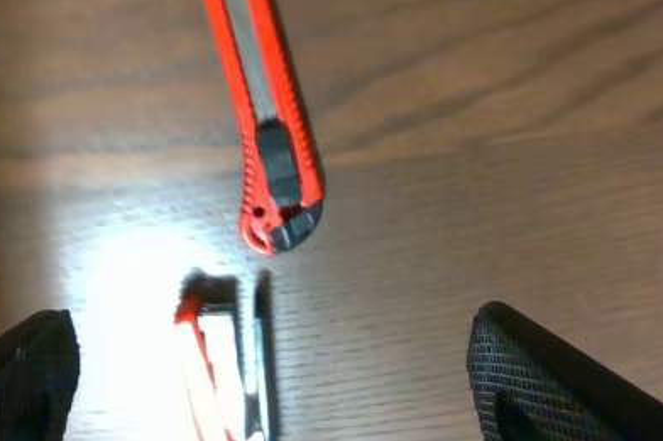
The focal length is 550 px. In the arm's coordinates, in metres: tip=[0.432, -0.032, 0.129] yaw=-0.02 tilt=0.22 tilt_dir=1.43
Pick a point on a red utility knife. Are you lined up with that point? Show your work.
Red utility knife: pixel (281, 174)
Spot straight below the gripper: (263, 169)
Offset right in the picture ≈ 0.007 m
Offset up in the picture ≈ -0.002 m
Picture right, in the arm's axes = (cos(yaw), sin(yaw)) = (cos(-0.02), sin(-0.02)) = (1.000, -0.020)
Picture up, in the arm's axes = (-sin(yaw), cos(yaw)) = (0.020, 1.000)
Move = offset right × picture right + offset up × picture up = 0.007 × (1.000, -0.020) + (-0.002) × (0.020, 1.000) = (0.007, -0.002) m
Target = tip + move = (0.432, -0.032) + (0.007, -0.002) = (0.439, -0.034) m
Length of the move = √(0.007² + (-0.002)²) = 0.007 m
Lined up (within 0.02 m)? 0.007 < 0.02, so yes
